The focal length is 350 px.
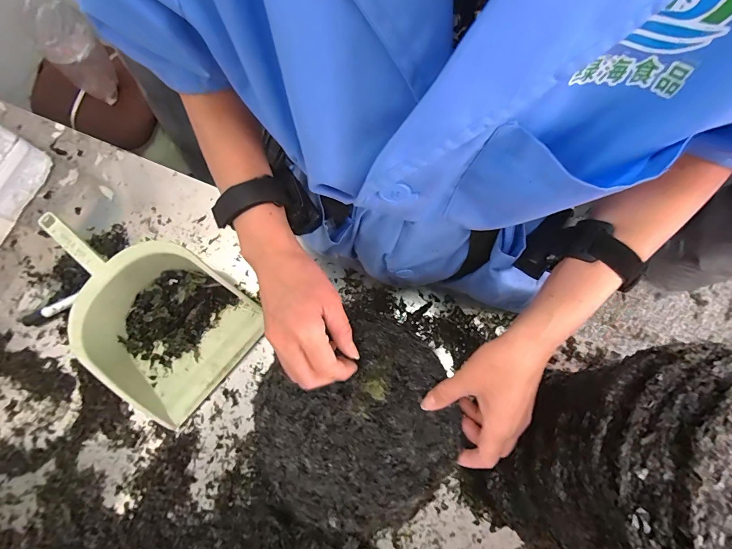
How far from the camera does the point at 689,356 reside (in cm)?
27.1

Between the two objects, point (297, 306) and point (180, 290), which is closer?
point (297, 306)

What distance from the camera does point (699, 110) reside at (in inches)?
6.16

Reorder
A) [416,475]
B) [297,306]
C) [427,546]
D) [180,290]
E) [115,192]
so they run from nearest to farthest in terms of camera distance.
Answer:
[297,306] < [416,475] < [427,546] < [180,290] < [115,192]

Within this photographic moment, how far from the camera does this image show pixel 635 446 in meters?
0.248

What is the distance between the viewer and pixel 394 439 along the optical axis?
344 millimetres

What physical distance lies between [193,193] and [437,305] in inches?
18.80

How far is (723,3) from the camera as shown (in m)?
0.140

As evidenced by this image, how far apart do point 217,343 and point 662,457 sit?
1.775 feet

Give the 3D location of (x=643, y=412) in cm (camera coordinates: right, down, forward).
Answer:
(20.1, 10.0, 25.4)

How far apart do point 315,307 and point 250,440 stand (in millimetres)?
354

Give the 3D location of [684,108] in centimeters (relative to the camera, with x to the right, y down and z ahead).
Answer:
(14.5, -7.5, 16.0)

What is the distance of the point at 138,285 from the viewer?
556 millimetres

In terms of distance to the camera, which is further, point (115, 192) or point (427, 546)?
point (115, 192)

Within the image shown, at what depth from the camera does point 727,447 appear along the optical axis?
0.229m

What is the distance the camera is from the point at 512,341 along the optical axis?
290mm

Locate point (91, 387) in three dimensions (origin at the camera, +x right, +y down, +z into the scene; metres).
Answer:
(-0.433, 0.179, 0.554)

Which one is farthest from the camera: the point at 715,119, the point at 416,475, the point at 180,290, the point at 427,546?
the point at 180,290

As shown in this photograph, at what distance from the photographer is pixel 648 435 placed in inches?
9.73

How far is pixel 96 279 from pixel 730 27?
65.5cm

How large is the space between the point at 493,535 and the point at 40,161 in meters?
0.959

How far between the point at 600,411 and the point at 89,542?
26.39 inches

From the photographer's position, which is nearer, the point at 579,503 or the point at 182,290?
the point at 579,503
